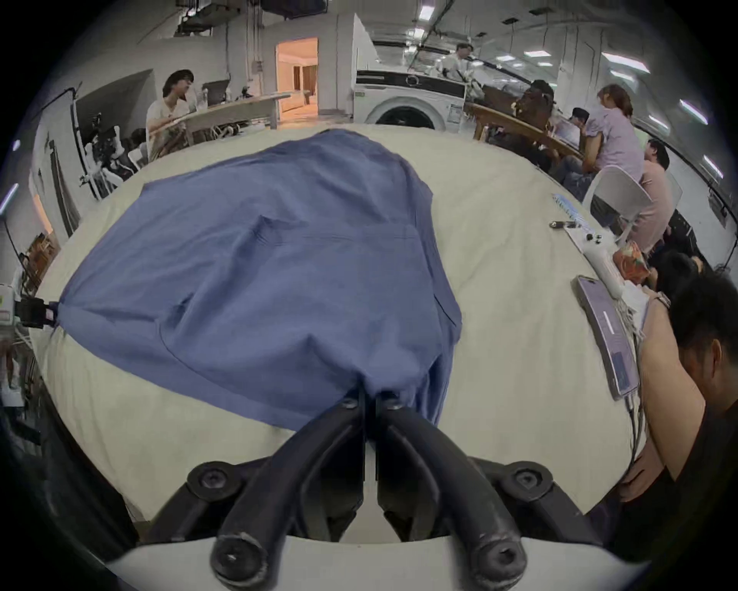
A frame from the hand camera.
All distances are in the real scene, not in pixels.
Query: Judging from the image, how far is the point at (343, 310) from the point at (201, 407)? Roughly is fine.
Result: 13 cm
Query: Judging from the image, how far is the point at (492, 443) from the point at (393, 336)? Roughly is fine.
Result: 10 cm
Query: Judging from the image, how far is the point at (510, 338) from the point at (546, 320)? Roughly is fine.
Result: 6 cm
